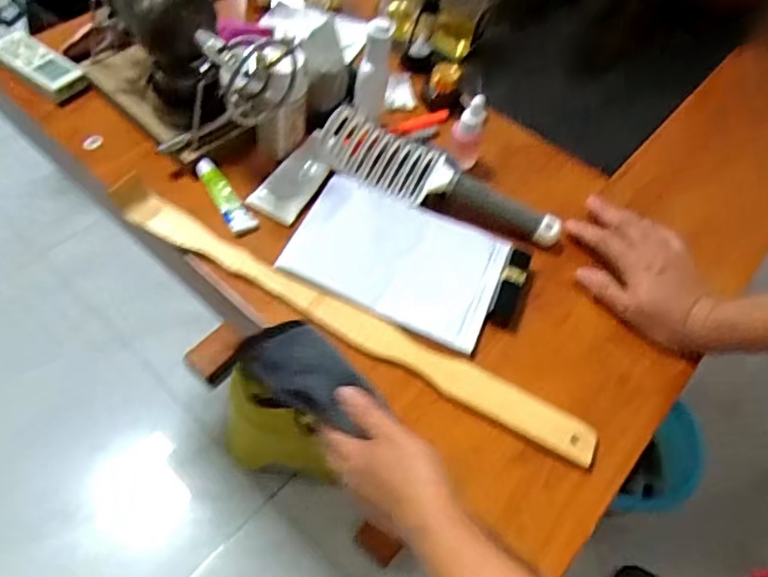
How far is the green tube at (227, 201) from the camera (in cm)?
59.3
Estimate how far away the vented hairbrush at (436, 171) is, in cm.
60.8
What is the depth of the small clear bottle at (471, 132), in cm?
62.9
